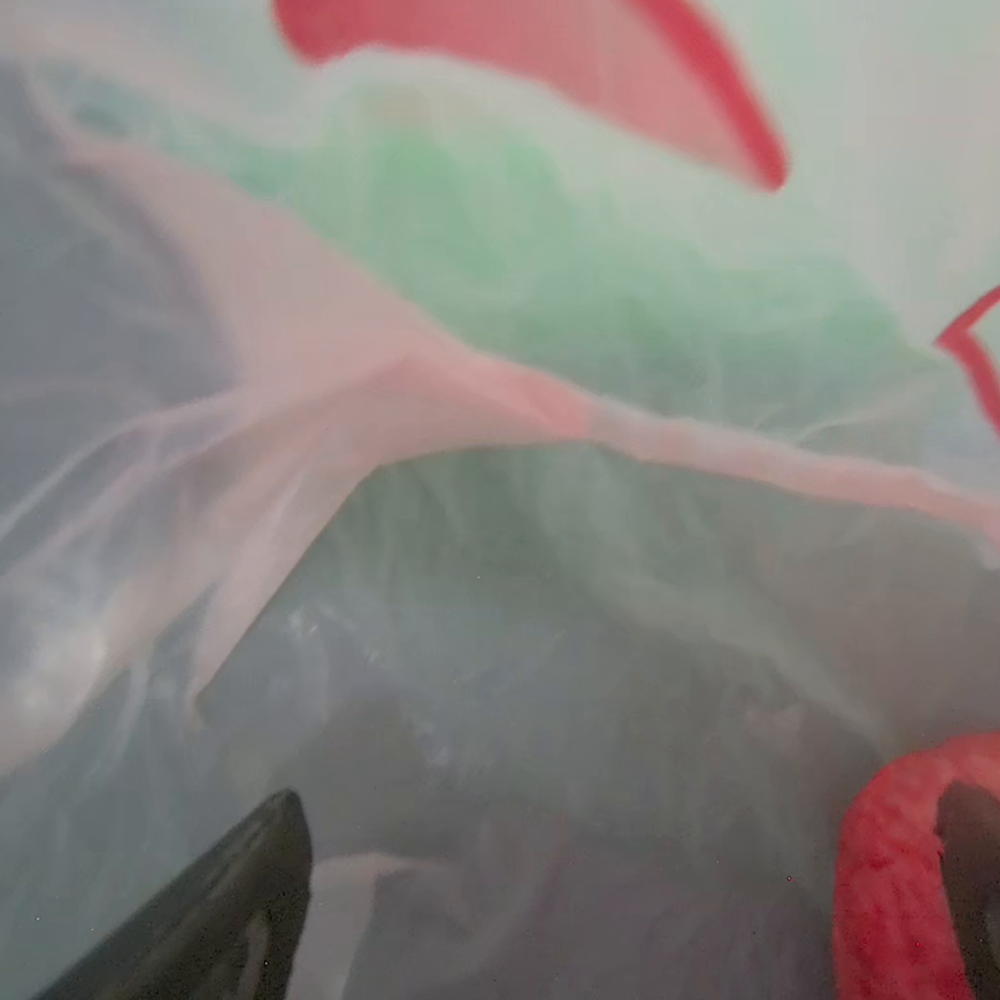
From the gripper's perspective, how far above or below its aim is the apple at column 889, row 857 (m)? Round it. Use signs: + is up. -0.04
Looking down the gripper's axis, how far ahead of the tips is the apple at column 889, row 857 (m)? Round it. 0.02
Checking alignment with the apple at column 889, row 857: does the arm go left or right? right
